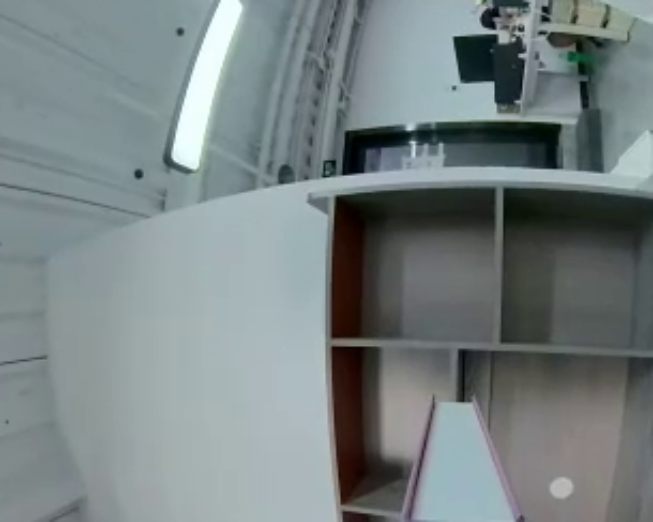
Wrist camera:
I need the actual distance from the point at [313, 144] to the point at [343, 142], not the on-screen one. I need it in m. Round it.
0.3 m
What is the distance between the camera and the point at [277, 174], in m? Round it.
3.5 m
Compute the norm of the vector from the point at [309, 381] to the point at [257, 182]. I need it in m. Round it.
2.7 m
